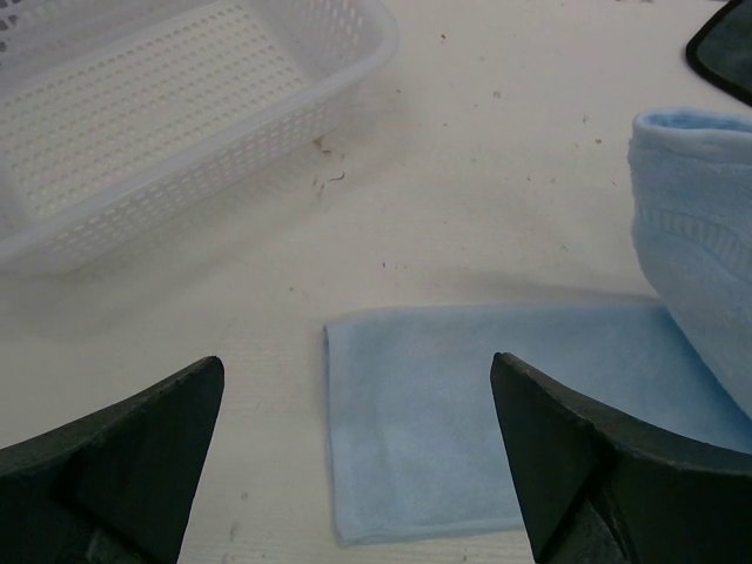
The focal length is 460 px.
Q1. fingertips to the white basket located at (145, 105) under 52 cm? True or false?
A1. True.

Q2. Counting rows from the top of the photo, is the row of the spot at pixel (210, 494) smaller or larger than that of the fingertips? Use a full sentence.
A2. The row number is larger for the spot at pixel (210, 494).

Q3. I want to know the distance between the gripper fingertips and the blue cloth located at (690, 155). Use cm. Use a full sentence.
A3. The gap between the jaw tips and the blue cloth located at (690, 155) is about 19.1 cm.

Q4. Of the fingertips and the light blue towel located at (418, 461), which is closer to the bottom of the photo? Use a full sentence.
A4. The light blue towel located at (418, 461) is nearer the bottom of the photo than the fingertips.

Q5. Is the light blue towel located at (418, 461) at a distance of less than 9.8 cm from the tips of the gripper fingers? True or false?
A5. False.

